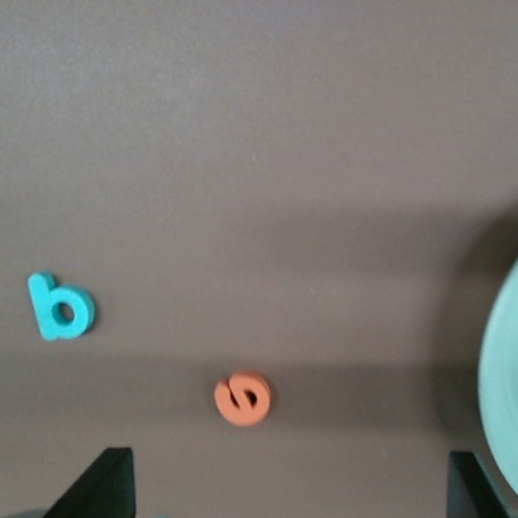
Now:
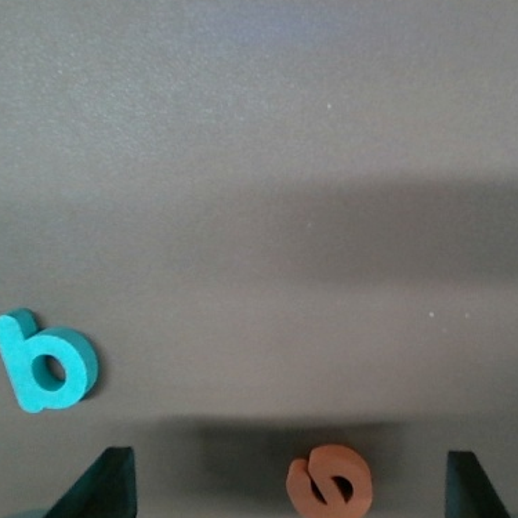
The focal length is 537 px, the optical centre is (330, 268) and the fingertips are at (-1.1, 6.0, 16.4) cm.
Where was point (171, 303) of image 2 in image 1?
[148, 274]
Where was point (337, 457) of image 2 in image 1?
[249, 377]
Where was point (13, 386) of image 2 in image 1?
[37, 321]
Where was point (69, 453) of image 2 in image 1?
[71, 370]
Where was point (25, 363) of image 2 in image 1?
[47, 307]
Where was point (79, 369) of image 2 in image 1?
[83, 314]
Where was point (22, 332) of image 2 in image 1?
[48, 286]
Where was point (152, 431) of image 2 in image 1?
[128, 357]
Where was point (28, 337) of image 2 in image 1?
[51, 290]
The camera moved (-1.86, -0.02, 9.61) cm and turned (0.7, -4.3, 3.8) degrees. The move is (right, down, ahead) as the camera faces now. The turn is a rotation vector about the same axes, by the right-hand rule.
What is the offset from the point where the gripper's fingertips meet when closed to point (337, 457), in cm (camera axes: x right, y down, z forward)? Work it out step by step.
Match in image 1: (249, 377)
Lens distortion: small
With the camera's turn undone = (249, 377) rotated by (-0.7, 4.3, -3.8) degrees = (297, 387)
Shift in y = 387 − 457 = -70 px
Pixels from centre = 387 − 268 = 119 px
Depth = (focal length × move down − pixels from centre × move ahead) / shift = (537 × (-0.02) − 119 × 9.61) / (-70) = (-10.74 − 1143.59) / (-70) = -1154.33 / (-70) = 16.5 cm
Right of the camera = (x − centre x) × depth / focal length = (337 − 330) × 16.5 / 537 = 0.2 cm
Down from the camera = (y − centre y) × depth / focal length = (457 − 268) × 16.5 / 537 = 5.8 cm
Offset = (right, down, depth) − fingertips = (0.2, 5.8, 16.5) − (-1.1, 6.0, 16.4) = (1.3, -0.2, 0.1) cm
Between the fingers? yes
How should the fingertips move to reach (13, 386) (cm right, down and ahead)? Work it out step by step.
Match in image 1: (37, 321)
Lens distortion: small
With the camera's turn undone = (37, 321) rotated by (-0.7, 4.3, -3.8) degrees = (91, 343)
Shift in x = 91 − 13 = 78 px
Pixels from centre = 91 − 330 = -239 px
Depth = (focal length × move right − pixels from centre × move ahead) / shift = (537 × (-1.86) − (-239) × 9.61) / 78 = (-998.82 − (-2296.79)) / 78 = 1297.97 / 78 = 16.6 cm
Right of the camera = (x − centre x) × depth / focal length = (13 − 330) × 16.6 / 537 = -9.8 cm
Down from the camera = (y − centre y) × depth / focal length = (386 − 268) × 16.6 / 537 = 3.6 cm
Offset = (right, down, depth) − fingertips = (-9.8, 3.6, 16.6) − (-1.1, 6.0, 16.4) = (-8.7, -2.4, 0.2) cm
Between the fingers? no
